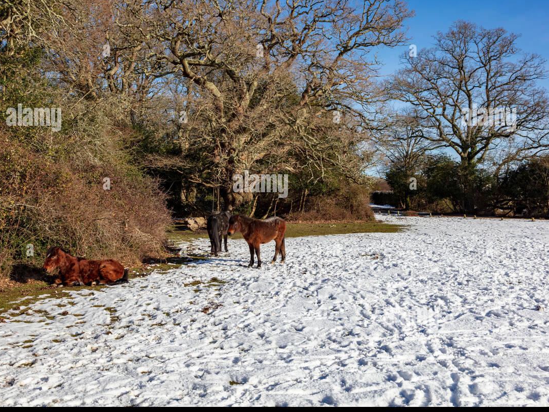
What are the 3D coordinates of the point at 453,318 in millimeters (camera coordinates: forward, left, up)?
(5738, -2771, -1739)

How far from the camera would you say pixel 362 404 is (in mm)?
3335

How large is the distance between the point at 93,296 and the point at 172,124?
51.0ft

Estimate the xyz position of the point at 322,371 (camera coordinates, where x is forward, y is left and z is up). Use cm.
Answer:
(399, -52, -181)

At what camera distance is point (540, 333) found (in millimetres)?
5083

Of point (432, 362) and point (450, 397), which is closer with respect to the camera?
point (450, 397)

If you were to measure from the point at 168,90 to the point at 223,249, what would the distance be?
14900mm

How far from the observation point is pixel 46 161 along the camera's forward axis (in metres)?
7.89

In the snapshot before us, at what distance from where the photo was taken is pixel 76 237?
8.51 m

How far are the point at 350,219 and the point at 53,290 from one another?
18.7m

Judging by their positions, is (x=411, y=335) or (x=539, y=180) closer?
(x=411, y=335)

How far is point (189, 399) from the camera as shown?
10.9 ft

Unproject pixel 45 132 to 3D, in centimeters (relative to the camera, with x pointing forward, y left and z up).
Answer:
(887, 574, 185)

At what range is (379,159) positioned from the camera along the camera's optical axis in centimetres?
2157

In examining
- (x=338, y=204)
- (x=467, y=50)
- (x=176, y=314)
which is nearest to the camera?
(x=176, y=314)

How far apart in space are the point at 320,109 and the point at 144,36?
9.81 m

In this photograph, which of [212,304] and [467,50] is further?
[467,50]

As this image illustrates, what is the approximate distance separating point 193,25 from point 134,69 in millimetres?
6485

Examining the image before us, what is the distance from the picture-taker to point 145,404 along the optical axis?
10.6ft

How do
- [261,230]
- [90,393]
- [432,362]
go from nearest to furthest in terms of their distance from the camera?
[90,393] < [432,362] < [261,230]

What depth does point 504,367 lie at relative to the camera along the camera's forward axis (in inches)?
160

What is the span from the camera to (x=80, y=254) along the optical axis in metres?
8.58

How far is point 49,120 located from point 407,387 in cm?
1006
